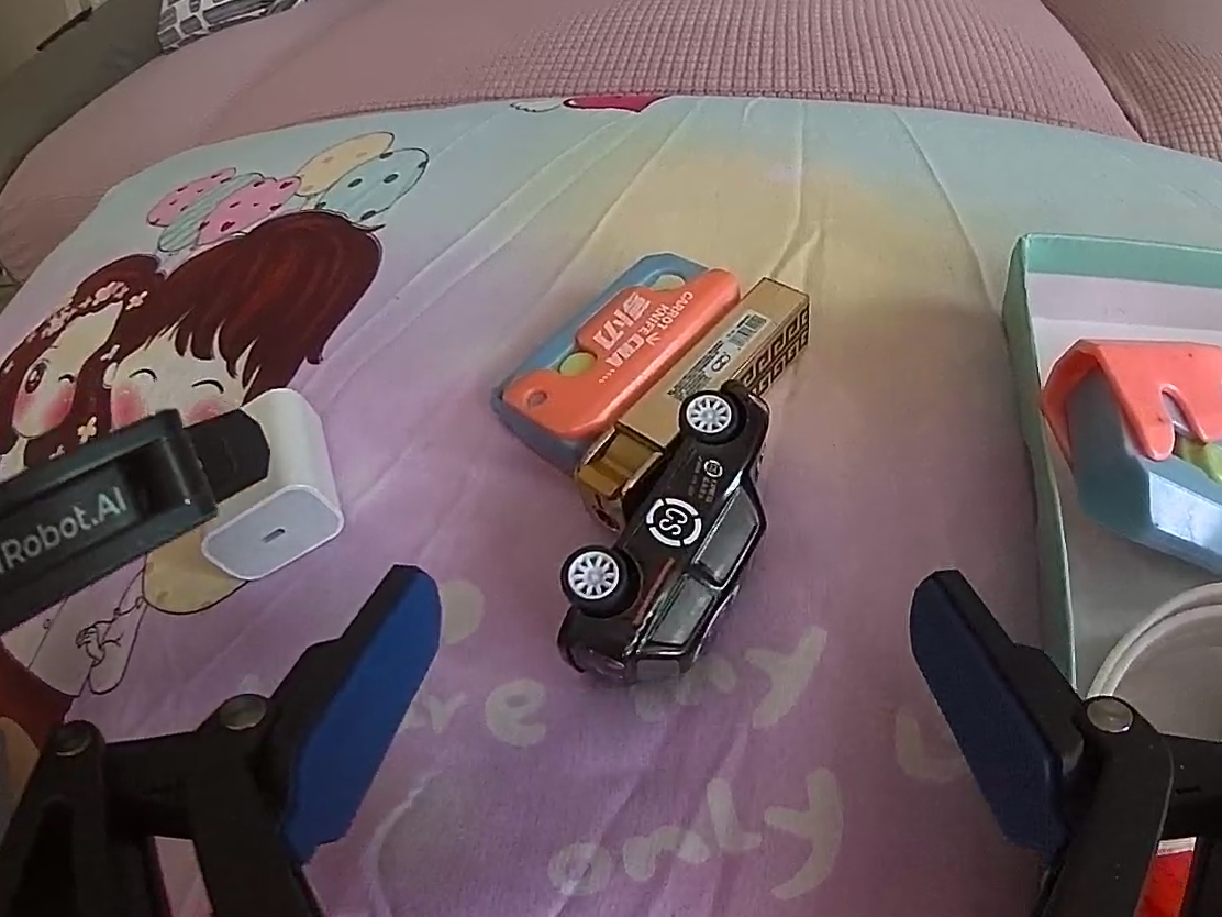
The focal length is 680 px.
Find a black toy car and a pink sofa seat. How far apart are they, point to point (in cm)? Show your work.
Black toy car: at (647, 596), depth ≈ 12.5 cm
Pink sofa seat: at (1142, 20), depth ≈ 39.8 cm
Offset in the image plane ≈ 52.7 cm
Depth offset = 39.8 - 12.5 = 27.3 cm
Total distance = √(offset in the image plane² + depth offset²) = √(52.7² + 27.3²) = 59.4 cm
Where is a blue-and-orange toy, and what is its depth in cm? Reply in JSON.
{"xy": [1142, 417], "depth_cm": 10.8}
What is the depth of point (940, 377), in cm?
17.9
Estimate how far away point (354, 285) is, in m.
0.241
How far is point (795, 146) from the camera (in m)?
0.264
